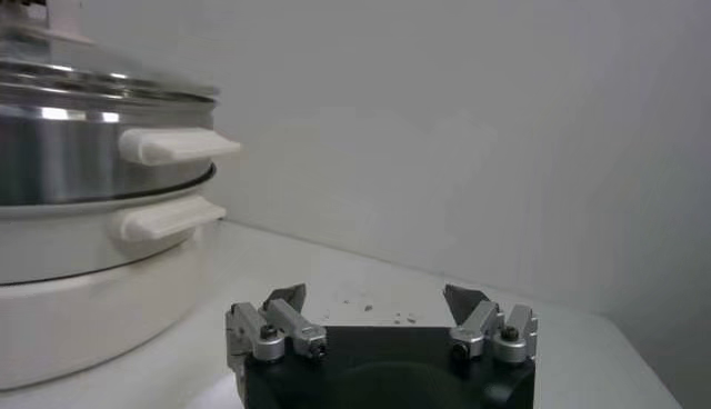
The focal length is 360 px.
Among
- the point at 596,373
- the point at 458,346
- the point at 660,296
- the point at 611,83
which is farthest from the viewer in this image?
the point at 660,296

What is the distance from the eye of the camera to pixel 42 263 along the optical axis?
0.819 feet

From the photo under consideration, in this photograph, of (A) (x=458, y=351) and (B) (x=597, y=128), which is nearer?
(A) (x=458, y=351)

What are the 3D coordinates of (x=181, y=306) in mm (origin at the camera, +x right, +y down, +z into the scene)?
(-181, 101, 367)

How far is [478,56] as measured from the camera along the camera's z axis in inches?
19.65

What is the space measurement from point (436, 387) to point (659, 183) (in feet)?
1.706

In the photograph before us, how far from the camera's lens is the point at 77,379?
0.289m

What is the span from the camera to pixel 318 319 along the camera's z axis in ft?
1.376

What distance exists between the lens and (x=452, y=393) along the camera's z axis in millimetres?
123

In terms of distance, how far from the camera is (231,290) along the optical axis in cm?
44.8

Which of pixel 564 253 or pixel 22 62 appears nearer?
pixel 22 62

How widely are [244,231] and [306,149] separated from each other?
0.588 feet

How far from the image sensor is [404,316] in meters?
0.454

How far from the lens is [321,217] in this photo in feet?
2.009

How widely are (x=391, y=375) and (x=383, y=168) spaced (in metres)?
0.452

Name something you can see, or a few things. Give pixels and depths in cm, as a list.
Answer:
- cover (101, 78): 23.8 cm
- steamer (78, 149): 23.7 cm

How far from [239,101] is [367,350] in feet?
1.814

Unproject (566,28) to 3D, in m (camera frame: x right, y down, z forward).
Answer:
(0.267, -0.230, 0.466)
